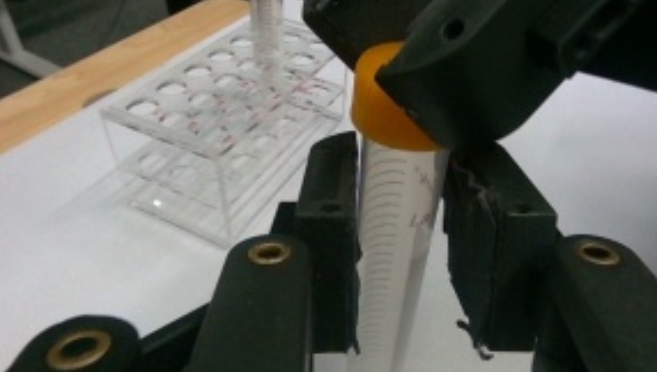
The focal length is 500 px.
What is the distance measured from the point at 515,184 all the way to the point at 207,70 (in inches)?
11.03

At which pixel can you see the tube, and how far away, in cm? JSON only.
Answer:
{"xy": [391, 262], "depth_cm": 9.4}

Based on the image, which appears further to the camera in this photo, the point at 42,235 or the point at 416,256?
the point at 42,235

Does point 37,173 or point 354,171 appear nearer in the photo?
point 354,171

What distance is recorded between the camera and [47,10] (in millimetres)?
1959

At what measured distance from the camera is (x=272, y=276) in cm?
6.6

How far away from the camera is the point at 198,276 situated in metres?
0.289

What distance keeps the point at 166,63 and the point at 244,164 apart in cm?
17.9

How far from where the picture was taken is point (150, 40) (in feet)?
1.764

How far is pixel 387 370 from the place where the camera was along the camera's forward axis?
0.121 m

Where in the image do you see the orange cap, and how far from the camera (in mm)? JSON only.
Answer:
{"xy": [380, 109], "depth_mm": 72}

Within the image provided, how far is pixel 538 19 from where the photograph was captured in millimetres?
64

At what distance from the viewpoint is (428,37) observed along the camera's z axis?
0.217 feet

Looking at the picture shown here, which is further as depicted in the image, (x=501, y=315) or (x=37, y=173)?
(x=37, y=173)

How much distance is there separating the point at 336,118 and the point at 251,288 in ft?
1.125

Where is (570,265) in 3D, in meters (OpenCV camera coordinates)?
(0.033, 0.011, 0.066)

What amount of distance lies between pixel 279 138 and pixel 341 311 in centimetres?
29.9

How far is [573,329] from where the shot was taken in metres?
0.061

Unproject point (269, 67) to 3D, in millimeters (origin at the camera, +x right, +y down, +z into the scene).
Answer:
(-38, -78, 326)
